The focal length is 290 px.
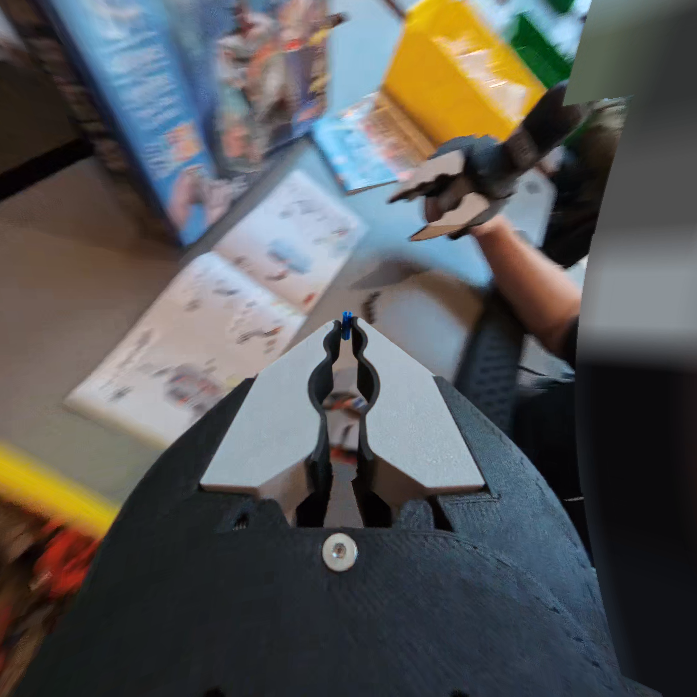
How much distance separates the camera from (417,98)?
21.15 inches

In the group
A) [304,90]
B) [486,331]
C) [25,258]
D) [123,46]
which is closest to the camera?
[123,46]

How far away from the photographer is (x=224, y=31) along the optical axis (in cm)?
23.6

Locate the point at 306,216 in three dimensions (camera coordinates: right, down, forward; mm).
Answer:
(-56, -176, 391)

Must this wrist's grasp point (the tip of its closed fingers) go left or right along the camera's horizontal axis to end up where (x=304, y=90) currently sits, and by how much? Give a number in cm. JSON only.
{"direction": "left", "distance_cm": 5.3}

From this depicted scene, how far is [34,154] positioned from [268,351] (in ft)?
0.935

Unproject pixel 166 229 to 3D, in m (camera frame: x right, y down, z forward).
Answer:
(-0.167, -0.109, 0.268)

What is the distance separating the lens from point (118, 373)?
0.255 metres

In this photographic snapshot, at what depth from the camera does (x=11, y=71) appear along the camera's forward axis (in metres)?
0.288

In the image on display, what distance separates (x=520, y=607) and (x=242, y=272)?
0.341 m

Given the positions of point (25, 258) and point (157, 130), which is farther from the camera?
point (25, 258)

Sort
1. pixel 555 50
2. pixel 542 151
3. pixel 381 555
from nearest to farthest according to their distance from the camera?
pixel 381 555 → pixel 542 151 → pixel 555 50

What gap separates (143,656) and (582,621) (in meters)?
0.064

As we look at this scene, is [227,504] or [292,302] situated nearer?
[227,504]

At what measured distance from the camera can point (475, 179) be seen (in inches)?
13.31

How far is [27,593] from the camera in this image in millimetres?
189

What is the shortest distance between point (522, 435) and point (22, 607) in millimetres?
504

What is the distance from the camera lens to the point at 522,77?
0.586 meters

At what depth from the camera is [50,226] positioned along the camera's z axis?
0.266 metres

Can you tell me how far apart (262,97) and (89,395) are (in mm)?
327

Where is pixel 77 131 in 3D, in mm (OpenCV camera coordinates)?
(-277, -222, 299)

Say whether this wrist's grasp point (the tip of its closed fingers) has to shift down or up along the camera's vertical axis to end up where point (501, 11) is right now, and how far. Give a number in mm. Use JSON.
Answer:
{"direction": "up", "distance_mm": 1055}

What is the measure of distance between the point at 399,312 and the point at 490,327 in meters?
0.161

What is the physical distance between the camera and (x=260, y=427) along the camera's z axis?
0.078 m

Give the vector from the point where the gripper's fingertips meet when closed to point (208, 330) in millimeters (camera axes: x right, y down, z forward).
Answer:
(-137, -4, 134)

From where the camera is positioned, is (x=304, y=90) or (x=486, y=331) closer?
(x=304, y=90)

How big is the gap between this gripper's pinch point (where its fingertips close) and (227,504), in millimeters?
106
